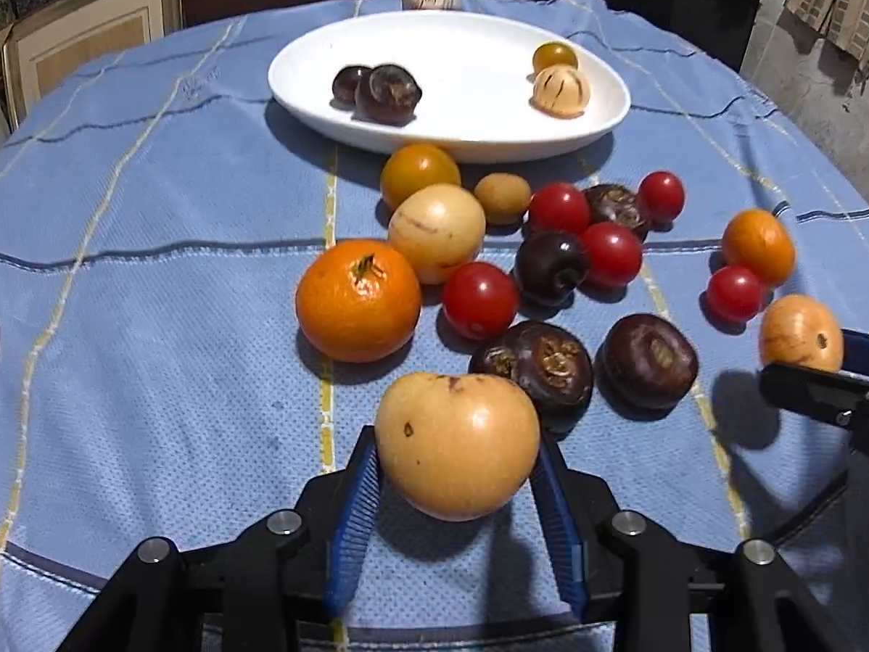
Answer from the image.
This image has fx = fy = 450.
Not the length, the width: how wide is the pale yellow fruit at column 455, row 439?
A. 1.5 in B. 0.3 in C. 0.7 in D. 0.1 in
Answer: A
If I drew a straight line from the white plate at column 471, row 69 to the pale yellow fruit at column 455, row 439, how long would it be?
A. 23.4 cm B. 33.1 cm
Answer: B
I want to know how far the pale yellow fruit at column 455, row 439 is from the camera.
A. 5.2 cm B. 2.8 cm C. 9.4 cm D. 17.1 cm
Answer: C
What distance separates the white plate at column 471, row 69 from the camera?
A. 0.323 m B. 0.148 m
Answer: A
